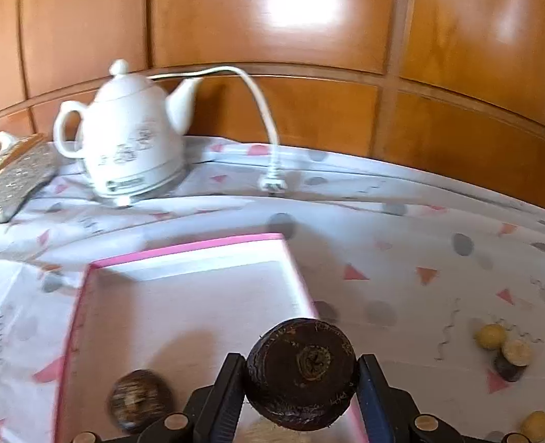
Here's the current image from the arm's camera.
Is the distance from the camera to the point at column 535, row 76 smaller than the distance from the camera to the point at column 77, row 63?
yes
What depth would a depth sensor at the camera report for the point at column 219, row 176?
around 46 centimetres
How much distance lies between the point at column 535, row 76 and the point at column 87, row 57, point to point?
around 75 centimetres
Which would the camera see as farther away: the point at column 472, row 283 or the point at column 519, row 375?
the point at column 472, row 283
